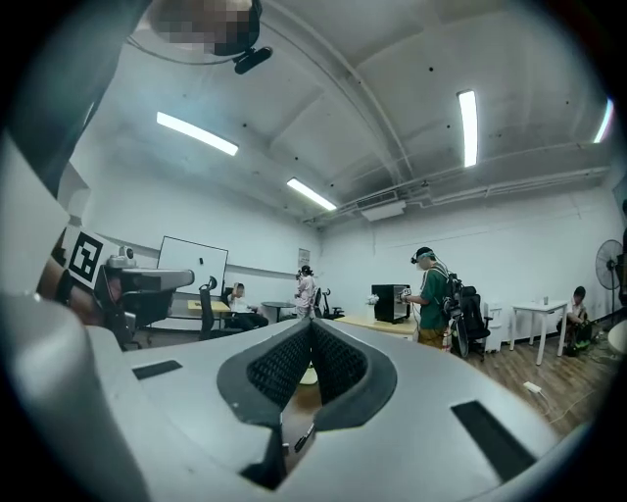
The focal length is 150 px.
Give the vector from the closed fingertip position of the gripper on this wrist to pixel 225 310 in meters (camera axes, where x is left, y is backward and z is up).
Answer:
(1.304, -1.821, -0.884)

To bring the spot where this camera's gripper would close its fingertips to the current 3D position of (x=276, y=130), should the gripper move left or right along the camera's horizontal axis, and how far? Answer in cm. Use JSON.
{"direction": "left", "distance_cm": 60.2}

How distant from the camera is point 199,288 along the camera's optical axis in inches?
59.63

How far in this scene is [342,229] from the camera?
14.639ft

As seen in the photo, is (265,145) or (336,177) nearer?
(265,145)

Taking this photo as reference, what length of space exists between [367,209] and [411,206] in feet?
3.731

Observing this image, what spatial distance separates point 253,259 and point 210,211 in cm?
140.3

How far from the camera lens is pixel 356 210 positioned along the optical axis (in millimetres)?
3912

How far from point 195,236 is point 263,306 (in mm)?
2123

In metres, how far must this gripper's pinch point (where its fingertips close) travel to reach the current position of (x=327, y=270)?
4.456

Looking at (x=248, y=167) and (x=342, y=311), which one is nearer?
(x=248, y=167)

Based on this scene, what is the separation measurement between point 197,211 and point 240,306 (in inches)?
81.76

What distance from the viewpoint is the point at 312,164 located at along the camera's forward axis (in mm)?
2760

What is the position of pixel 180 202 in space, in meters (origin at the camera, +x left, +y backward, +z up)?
(2.573, -2.230, 0.875)

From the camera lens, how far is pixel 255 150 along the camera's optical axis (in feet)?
7.675

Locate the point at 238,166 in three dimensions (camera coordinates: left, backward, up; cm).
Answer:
(154.0, -262.7, 167.3)

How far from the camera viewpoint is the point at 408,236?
10.053 feet

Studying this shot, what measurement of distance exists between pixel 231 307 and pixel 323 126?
3590 millimetres

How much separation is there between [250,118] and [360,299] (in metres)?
4.363

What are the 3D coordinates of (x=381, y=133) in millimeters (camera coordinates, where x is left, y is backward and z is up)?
(-1143, -2000, 1916)

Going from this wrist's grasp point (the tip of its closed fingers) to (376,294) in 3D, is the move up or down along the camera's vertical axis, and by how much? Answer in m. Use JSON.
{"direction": "down", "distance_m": 0.595}

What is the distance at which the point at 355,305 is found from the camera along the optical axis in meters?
3.602

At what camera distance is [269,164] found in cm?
267.6

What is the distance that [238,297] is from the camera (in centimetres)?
266.0

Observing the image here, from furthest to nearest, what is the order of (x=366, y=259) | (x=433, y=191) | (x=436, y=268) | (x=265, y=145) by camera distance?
1. (x=366, y=259)
2. (x=433, y=191)
3. (x=265, y=145)
4. (x=436, y=268)

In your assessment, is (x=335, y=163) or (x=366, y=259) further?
(x=366, y=259)

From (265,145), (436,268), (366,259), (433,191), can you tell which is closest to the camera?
(436,268)
